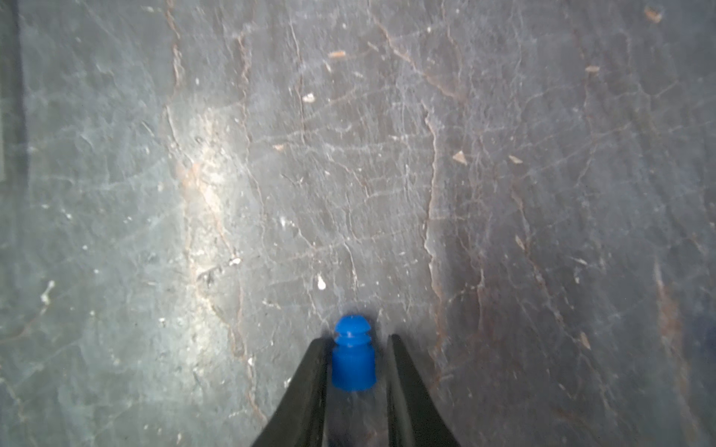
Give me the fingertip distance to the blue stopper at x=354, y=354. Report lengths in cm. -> It measures 0.6 cm.
